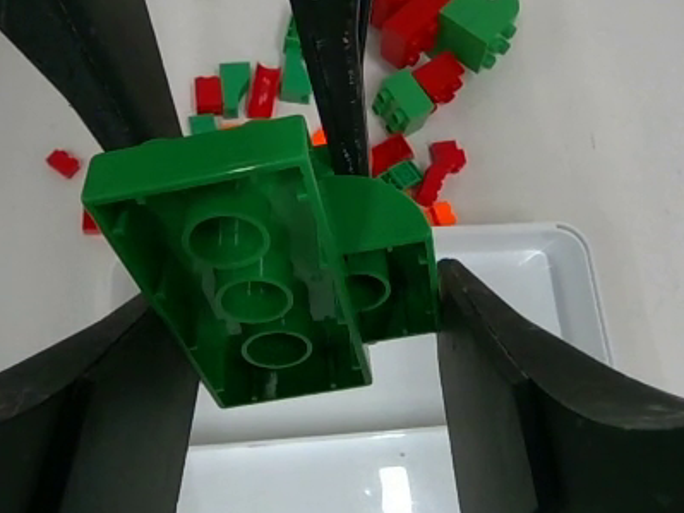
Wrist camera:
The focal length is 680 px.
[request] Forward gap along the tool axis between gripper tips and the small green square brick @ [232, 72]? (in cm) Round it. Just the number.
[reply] 25
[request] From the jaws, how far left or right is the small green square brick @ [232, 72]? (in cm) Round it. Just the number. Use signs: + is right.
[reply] -6
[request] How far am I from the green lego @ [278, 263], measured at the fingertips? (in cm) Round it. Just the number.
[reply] 4
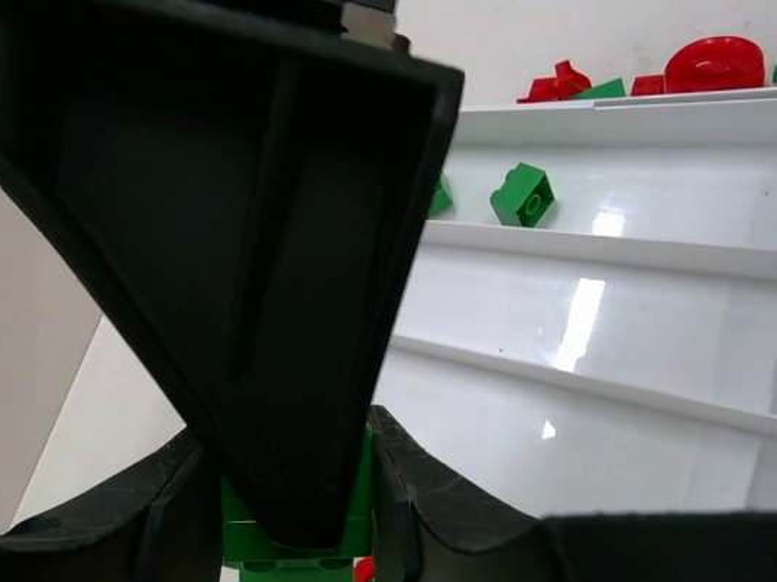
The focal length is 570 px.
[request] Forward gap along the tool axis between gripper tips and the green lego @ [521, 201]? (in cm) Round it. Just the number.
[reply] 21
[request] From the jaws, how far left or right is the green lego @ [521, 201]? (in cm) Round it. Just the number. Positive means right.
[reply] 13
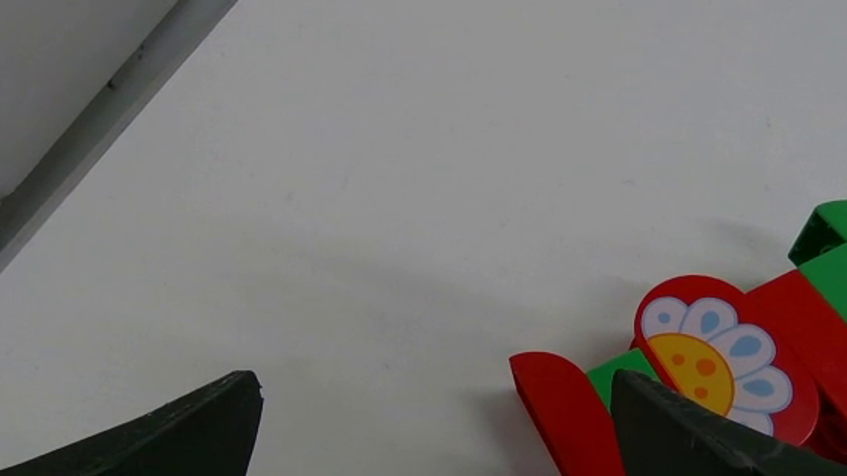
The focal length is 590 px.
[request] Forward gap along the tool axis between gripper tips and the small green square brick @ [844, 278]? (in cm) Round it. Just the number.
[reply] 4
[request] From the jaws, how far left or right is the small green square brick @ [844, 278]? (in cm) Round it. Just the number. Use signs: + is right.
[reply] 13
